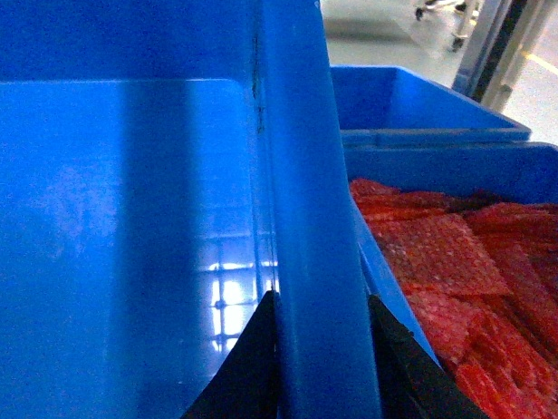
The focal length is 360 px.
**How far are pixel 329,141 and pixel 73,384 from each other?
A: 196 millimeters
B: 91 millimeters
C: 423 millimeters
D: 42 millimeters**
A

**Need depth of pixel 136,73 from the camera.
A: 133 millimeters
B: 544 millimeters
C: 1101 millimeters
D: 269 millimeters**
D

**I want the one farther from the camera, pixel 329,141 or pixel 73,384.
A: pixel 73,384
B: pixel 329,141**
A

